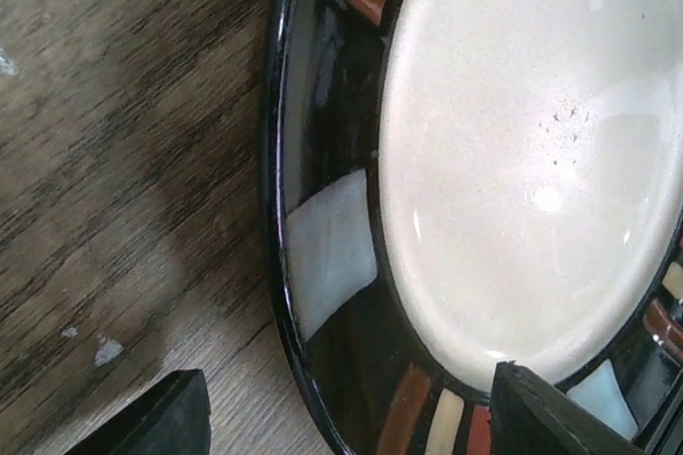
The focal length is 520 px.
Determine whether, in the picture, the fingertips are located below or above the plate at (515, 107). below
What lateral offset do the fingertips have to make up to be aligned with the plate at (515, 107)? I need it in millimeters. right by 44 mm
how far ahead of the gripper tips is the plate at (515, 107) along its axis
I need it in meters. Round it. approx. 0.06 m
